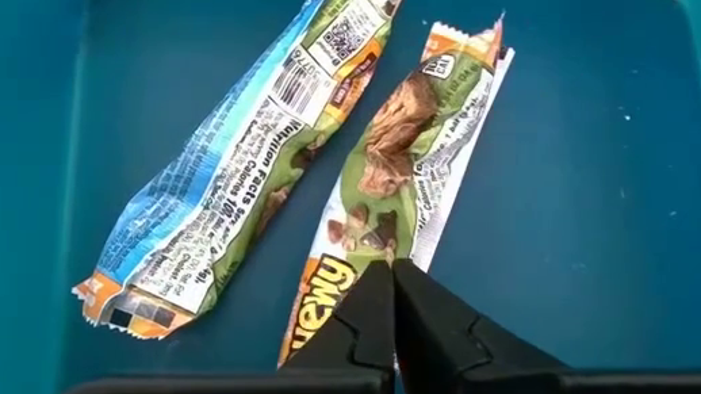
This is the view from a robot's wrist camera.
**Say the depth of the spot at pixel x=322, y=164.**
Roughly 148 mm.

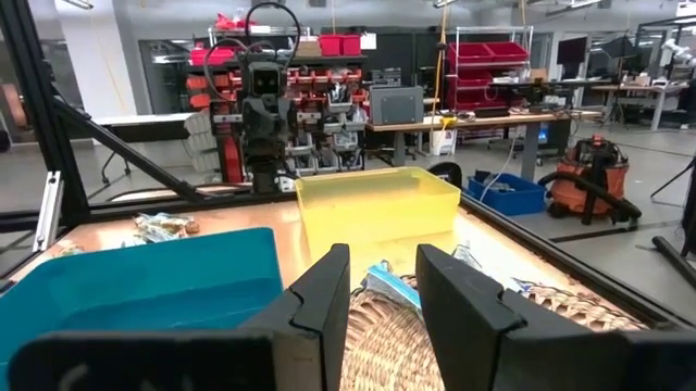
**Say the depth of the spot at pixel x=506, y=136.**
Roughly 4901 mm.

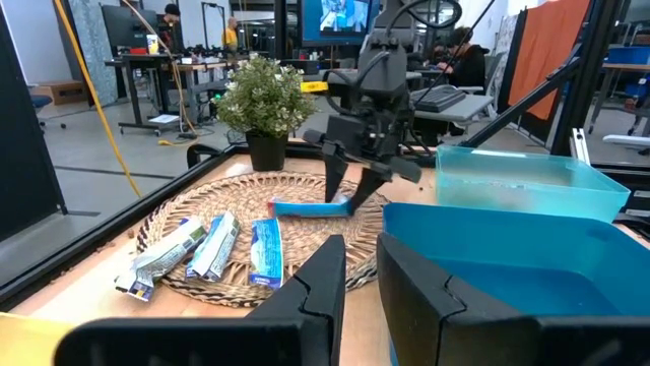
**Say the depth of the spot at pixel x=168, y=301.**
Roughly 330 mm.

